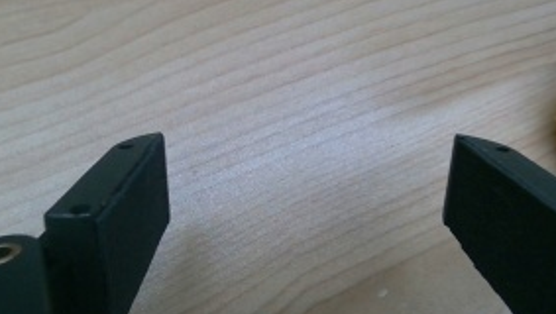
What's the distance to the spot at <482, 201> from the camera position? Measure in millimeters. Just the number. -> 87
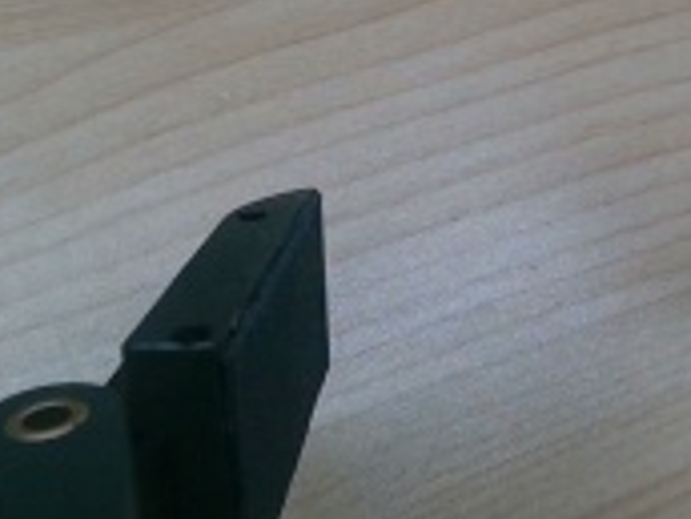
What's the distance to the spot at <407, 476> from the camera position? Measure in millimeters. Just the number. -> 120
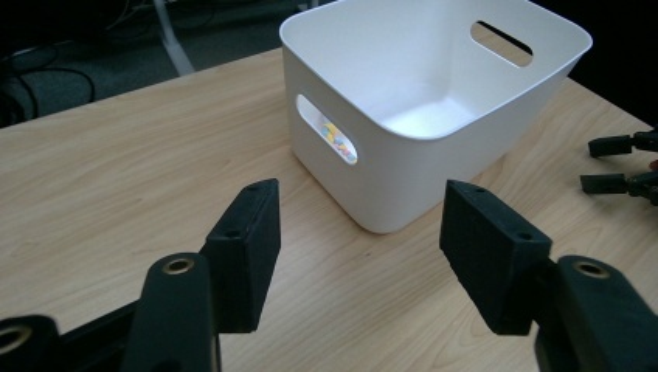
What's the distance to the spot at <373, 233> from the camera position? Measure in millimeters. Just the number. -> 342
